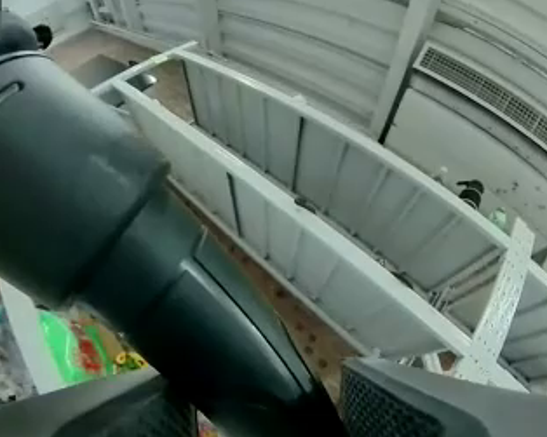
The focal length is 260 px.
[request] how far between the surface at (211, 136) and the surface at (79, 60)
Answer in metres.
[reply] About 3.12 meters.
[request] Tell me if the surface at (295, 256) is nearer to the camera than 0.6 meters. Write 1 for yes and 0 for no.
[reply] 0
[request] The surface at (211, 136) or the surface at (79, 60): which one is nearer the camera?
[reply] The surface at (211, 136).
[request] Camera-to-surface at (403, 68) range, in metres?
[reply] About 1.37 meters.
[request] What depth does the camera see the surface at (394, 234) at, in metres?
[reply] About 1.15 meters.
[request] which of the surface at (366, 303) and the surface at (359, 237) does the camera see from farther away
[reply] The surface at (359, 237).
